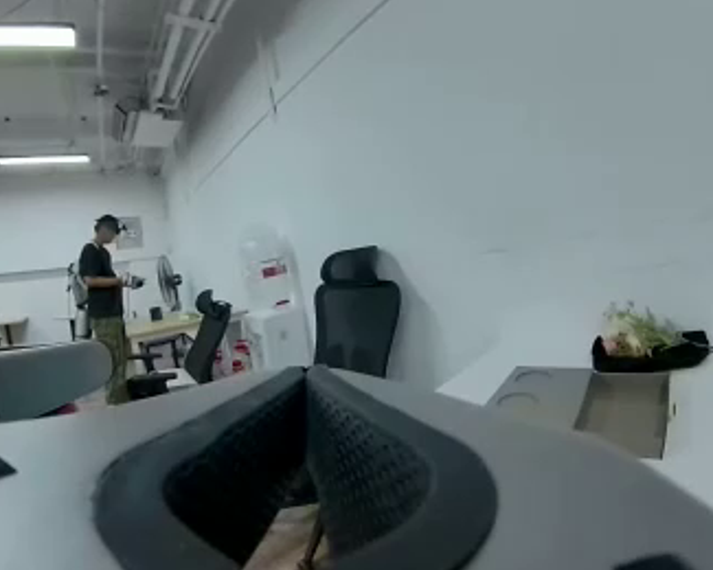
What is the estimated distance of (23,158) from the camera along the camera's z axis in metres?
3.112

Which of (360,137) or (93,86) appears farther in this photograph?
(93,86)

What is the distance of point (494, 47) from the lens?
880mm

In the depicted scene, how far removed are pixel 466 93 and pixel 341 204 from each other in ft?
2.694

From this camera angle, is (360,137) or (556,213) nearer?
(556,213)

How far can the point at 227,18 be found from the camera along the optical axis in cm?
232.9

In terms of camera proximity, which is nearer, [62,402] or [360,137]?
[62,402]

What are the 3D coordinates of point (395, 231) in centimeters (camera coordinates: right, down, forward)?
(17.0, -22.3, 139.4)

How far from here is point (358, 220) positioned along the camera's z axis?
1555 millimetres

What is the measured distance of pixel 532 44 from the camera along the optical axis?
0.797 metres

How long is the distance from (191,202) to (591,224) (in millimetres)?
4119

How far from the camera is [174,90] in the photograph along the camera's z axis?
7.815 ft

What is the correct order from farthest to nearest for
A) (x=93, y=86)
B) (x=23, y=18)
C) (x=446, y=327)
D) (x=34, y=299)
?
1. (x=34, y=299)
2. (x=93, y=86)
3. (x=23, y=18)
4. (x=446, y=327)

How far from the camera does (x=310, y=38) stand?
5.007 feet

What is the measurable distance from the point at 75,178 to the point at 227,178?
385.2 cm

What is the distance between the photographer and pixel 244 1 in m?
2.008

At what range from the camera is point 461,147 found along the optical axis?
108.1 cm

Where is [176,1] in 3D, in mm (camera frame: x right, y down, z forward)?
(-1182, -1873, 1475)

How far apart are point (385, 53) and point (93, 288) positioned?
9.626 feet

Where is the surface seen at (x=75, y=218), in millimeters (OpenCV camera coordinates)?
(-4608, -890, 4217)

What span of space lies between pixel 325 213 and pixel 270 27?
1460 millimetres

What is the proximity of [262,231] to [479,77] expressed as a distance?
62.22 inches

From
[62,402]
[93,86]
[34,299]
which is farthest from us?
[34,299]
